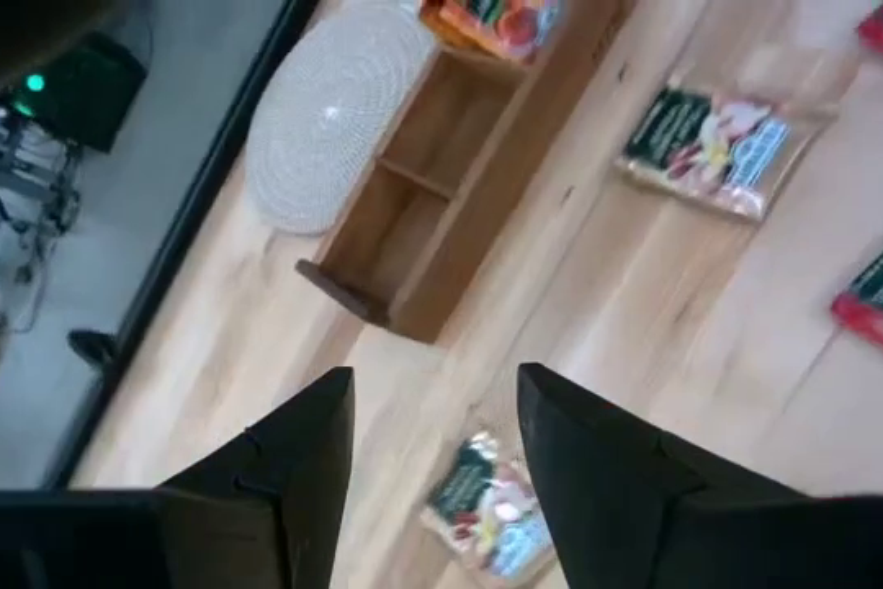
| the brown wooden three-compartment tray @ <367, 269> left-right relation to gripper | Left. |
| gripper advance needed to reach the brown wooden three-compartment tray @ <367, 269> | 0.246 m. |
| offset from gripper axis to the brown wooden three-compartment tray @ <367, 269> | 0.027 m to the left; 0.047 m down. |
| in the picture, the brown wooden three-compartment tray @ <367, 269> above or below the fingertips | Above. |
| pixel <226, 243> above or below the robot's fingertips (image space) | Above. |
